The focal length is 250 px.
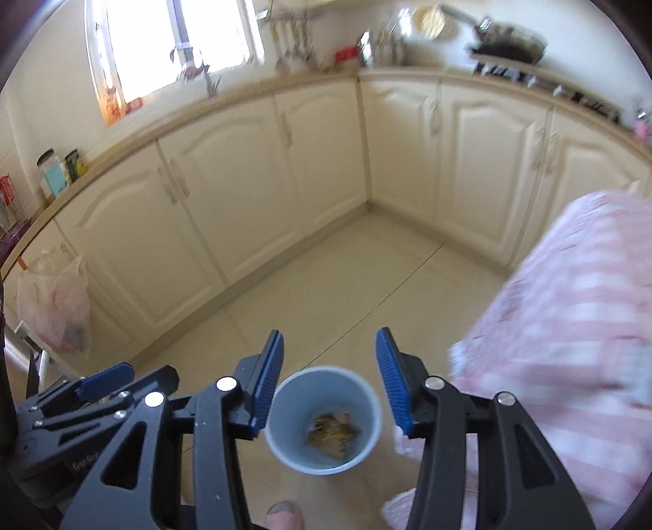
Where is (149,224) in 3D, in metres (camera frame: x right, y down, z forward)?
(-0.598, -0.163, 0.671)

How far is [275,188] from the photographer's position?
947mm

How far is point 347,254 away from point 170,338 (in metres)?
0.906

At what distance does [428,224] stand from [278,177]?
71.3cm

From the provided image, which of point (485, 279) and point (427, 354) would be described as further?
point (485, 279)

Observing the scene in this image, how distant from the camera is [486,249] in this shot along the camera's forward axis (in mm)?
923

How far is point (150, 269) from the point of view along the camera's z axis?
2.442 feet

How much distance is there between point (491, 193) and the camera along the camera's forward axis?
76.5cm

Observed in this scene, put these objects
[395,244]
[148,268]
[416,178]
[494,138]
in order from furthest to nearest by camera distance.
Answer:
[395,244], [416,178], [148,268], [494,138]

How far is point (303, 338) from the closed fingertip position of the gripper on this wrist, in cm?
80.2

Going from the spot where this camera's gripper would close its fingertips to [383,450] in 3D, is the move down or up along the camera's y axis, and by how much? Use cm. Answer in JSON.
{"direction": "down", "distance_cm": 47.2}

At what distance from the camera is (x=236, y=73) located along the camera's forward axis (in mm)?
993

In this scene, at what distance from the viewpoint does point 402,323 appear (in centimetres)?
87.7

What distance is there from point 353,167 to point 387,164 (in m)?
0.170

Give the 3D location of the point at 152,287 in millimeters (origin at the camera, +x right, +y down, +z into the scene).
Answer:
(-665, 53, 779)

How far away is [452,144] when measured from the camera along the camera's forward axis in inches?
30.40

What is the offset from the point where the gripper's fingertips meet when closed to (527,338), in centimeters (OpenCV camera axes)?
(18.0, 2.4, 4.2)

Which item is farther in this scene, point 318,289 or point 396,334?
point 318,289

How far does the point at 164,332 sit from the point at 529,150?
5.030 feet

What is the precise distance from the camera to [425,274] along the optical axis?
1.020m

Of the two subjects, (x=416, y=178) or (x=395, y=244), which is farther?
(x=395, y=244)

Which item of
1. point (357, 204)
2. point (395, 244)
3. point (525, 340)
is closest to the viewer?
point (525, 340)

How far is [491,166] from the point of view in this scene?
699 mm

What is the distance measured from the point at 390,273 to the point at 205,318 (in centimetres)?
83.9

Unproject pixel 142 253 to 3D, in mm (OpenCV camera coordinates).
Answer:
(-649, -68, 695)

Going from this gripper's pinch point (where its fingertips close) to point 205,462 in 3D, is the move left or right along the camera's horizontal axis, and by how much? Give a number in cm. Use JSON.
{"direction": "left", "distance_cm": 3.0}

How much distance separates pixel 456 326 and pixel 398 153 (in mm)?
769
